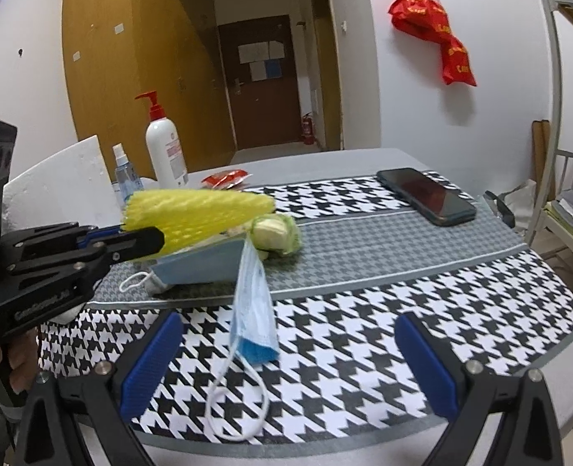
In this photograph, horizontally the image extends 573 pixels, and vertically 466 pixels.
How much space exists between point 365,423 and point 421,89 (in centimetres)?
146.8

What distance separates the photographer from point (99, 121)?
116.9cm

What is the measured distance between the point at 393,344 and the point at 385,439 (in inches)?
2.74

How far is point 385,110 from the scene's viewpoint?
3.774 ft

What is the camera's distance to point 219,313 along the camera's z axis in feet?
0.660

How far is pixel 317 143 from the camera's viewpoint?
347.4 centimetres

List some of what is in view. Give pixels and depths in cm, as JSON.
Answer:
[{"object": "small spray bottle", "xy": [126, 174], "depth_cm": 40.8}, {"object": "houndstooth cloth", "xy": [413, 289], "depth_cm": 19.4}, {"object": "dark phone", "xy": [427, 195], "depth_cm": 30.7}, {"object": "mask", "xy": [252, 301], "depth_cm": 16.9}, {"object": "greenish foam ball", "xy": [277, 232], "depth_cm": 22.5}]

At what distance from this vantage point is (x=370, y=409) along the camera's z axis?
0.119 metres

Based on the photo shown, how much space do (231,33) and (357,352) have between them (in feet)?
13.409

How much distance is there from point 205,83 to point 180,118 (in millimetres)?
971

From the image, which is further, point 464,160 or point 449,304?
point 464,160

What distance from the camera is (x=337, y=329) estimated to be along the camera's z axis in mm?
175

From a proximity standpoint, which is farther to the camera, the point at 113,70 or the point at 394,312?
the point at 113,70

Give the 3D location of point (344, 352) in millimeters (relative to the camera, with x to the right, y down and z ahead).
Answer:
(39, 81, 157)

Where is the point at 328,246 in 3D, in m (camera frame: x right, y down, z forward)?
(0.043, 0.013, 0.261)

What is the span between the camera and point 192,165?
194.3 cm

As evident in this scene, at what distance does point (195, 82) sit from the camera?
202.0cm

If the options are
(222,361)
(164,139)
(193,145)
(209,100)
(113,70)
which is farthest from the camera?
(209,100)
